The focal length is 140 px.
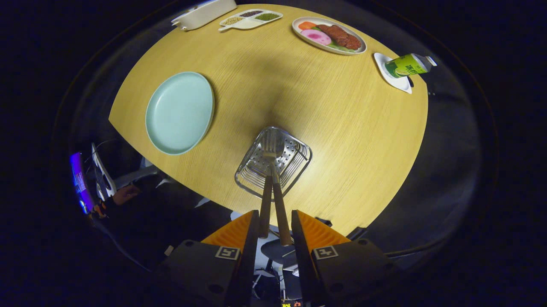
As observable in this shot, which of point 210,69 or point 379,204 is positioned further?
point 379,204

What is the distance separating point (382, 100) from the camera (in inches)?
9.23

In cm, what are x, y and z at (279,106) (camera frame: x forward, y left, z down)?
(24.8, -0.5, -11.5)

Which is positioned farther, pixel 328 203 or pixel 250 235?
pixel 328 203

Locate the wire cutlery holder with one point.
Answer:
(295,164)

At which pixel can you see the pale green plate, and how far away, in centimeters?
(180, 111), 24.1 centimeters

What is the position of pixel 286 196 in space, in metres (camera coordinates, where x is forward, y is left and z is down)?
(0.296, -0.021, 0.094)

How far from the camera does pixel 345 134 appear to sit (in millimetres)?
258

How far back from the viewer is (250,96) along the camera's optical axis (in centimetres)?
24.3

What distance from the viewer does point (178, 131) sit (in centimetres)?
25.3

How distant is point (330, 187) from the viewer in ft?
0.944

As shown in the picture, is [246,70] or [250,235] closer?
[250,235]

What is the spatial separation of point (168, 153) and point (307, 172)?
31.7cm

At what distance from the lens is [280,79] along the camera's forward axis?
234 millimetres

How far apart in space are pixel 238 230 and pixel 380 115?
0.358 metres

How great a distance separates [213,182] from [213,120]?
157 mm

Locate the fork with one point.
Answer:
(270, 170)

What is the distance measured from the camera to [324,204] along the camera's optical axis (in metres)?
0.300

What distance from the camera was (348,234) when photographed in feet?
1.090

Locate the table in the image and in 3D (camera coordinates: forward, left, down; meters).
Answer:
[342, 127], at (0.255, -0.133, -0.073)

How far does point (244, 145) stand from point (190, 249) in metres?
0.232
